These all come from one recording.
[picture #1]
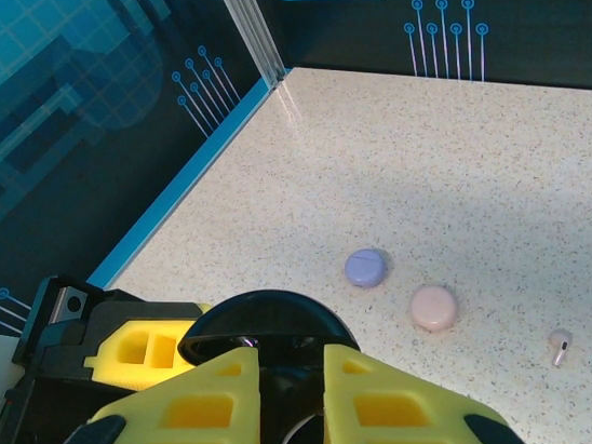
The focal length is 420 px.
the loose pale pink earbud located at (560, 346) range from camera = 40.2 centimetres
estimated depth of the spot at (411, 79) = 71.4 centimetres
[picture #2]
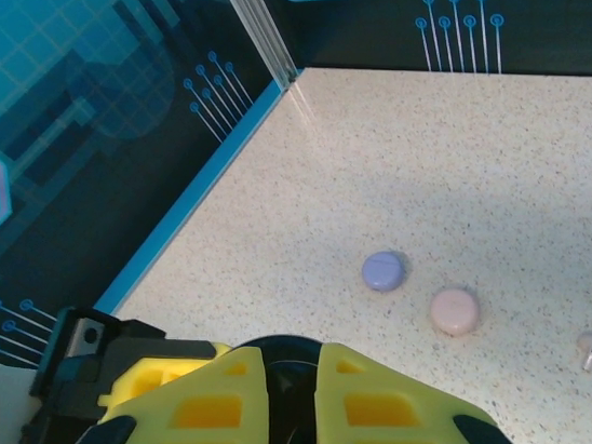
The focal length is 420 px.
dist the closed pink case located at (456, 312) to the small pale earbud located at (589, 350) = 11.4 centimetres
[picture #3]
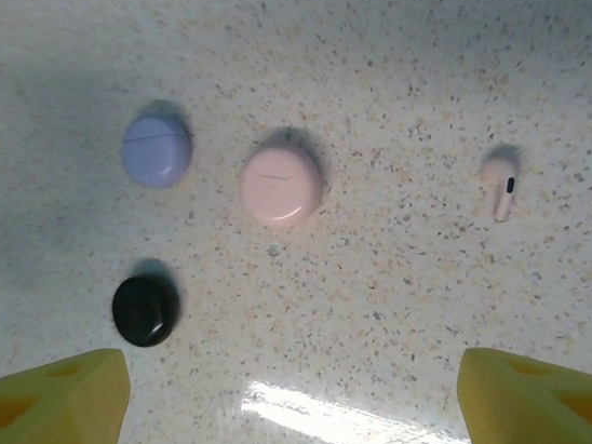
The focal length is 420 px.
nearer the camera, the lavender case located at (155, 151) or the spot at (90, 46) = The lavender case located at (155, 151)
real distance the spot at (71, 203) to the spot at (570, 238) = 33.1 centimetres
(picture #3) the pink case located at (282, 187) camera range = 23.8 centimetres
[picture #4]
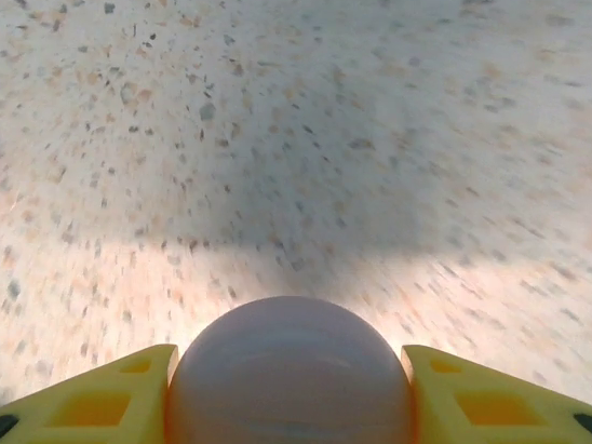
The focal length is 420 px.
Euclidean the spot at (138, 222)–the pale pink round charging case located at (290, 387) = 7.7 centimetres
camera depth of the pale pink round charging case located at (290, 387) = 7.2 centimetres
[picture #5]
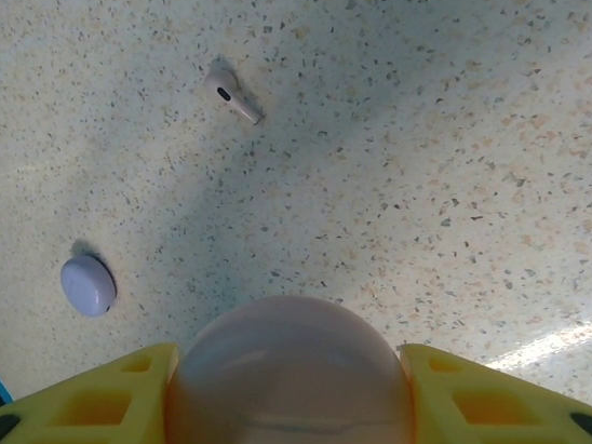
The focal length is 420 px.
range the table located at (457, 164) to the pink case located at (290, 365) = 12.2 centimetres
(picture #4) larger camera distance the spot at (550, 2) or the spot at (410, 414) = The spot at (550, 2)
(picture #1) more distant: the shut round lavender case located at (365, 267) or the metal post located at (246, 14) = The metal post
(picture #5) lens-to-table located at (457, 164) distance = 16.5 centimetres
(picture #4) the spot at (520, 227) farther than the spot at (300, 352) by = 4.8 centimetres
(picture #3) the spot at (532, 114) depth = 21.3 centimetres
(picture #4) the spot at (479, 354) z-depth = 12.9 centimetres
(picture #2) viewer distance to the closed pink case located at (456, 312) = 43.8 centimetres
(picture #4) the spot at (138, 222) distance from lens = 12.6 centimetres
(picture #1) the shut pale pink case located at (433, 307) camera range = 45.3 centimetres
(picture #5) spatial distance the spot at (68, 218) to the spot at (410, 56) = 28.3 centimetres
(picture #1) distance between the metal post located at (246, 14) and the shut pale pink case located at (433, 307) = 64.7 centimetres
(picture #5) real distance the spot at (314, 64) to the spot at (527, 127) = 8.7 centimetres
